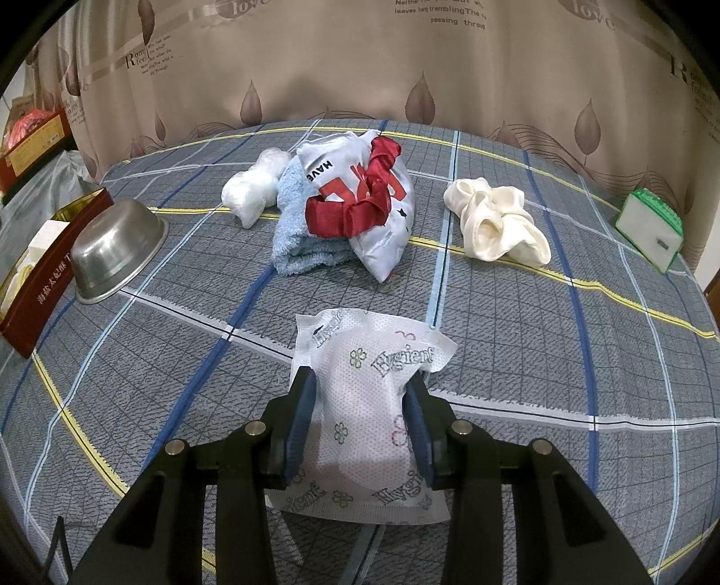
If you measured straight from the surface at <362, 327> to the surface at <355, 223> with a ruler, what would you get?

About 52 mm

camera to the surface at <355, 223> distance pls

About 135 mm

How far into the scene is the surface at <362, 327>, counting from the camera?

About 123 mm

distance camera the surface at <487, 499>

About 47 mm

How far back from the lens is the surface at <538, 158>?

About 304 mm

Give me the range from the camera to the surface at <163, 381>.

About 120 mm

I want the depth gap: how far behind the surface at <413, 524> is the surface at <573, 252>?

About 109 mm

